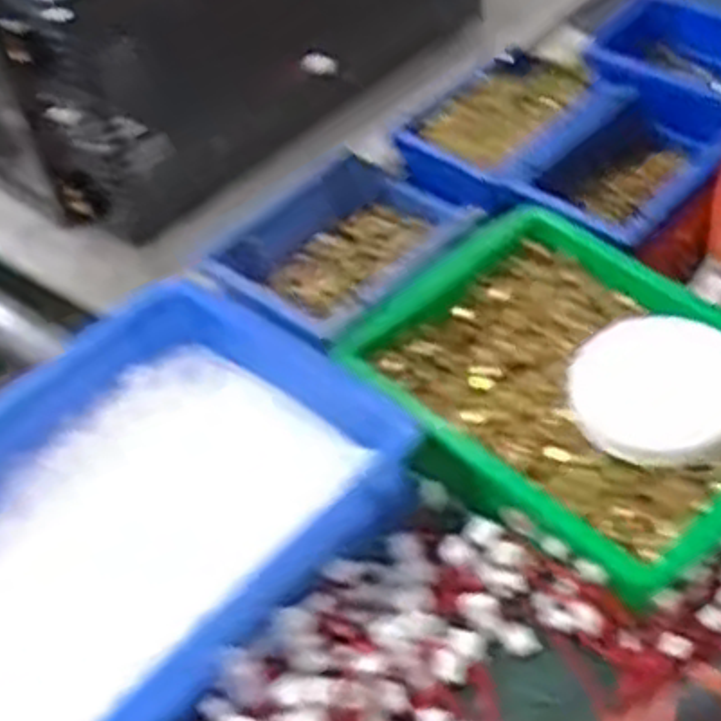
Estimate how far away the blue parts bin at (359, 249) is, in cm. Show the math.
Edges: (200, 272), (481, 214)
Physical size ≈ 18.5 cm
Apparent size = √((481 − 200)² + (272 − 214)²) = 287 px
Focal length ≈ 1120 px
Depth = focal length × physical size / apparent size = 1120 × 18.5 / 287 = 72.2 cm
